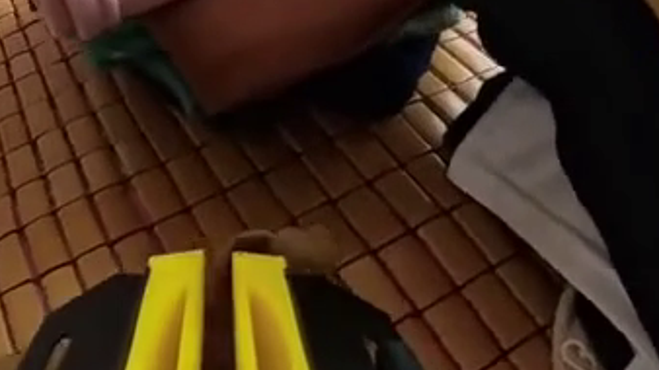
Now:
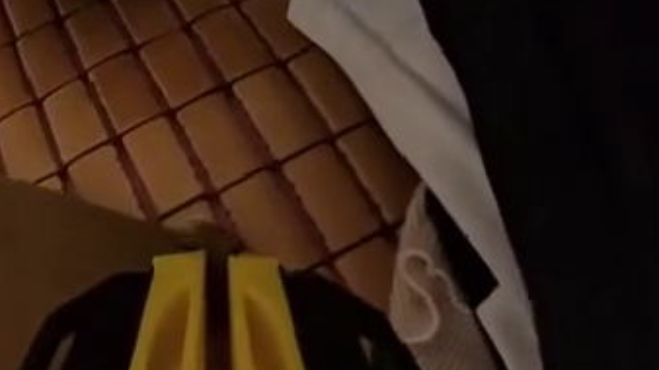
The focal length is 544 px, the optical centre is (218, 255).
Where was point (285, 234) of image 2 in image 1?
[469, 340]
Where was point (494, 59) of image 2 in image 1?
[631, 218]
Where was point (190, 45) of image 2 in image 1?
[375, 199]
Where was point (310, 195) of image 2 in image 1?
[484, 310]
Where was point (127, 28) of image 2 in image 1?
[323, 184]
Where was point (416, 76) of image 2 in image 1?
[564, 224]
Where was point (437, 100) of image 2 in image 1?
[583, 239]
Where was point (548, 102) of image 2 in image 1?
out of view
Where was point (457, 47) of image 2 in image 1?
[600, 207]
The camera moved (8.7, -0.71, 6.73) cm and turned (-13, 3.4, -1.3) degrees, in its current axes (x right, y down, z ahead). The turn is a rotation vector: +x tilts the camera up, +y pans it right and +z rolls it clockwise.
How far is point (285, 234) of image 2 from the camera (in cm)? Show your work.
Match in image 1: (469, 340)
Lens distortion: too large to triangulate
Depth ≈ 19.7 cm
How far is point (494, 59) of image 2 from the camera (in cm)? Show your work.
Match in image 1: (631, 218)
Lens distortion: too large to triangulate
Depth ≈ 10.7 cm
